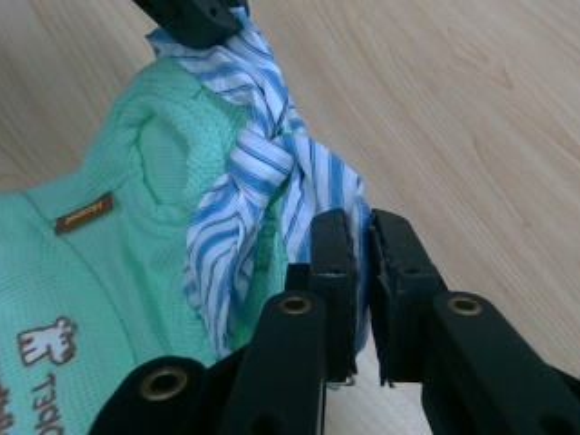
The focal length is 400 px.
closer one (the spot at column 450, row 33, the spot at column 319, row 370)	The spot at column 319, row 370.
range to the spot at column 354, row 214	94 mm.
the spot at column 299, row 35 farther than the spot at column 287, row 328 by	195 mm.
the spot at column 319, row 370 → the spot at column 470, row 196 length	189 mm.
